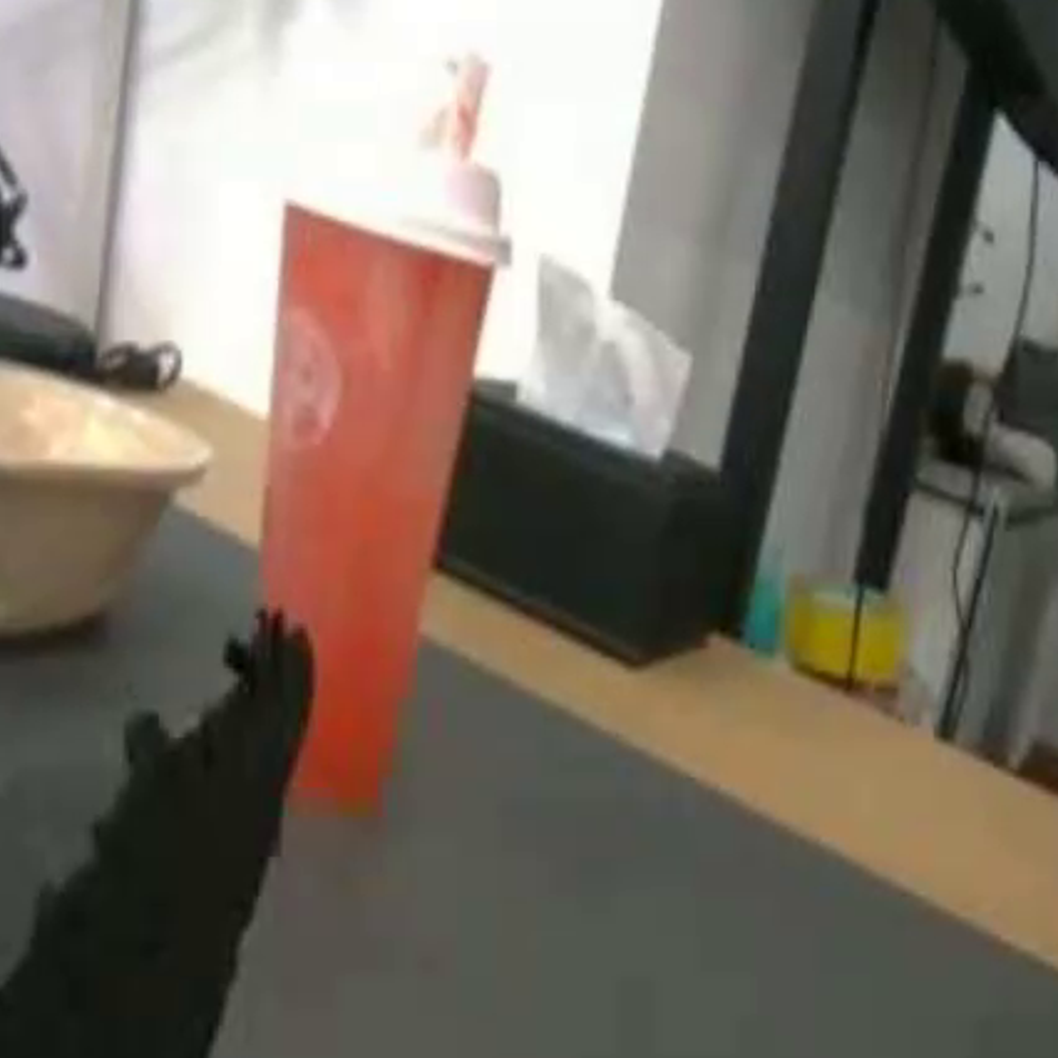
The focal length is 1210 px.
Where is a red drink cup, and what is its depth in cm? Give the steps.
Pixel: (393, 259)
Edge pixels: (266, 473), (447, 486)
Size in pixels = √((447 − 266)² + (486 − 473)²) = 181 px
Real size ≈ 6.7 cm
Depth = focal length × real size / size in pixels = 1210 × 6.7 / 181 = 44.8 cm
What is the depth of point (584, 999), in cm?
44.1
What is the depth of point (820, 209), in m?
0.986
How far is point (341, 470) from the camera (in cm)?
44.2
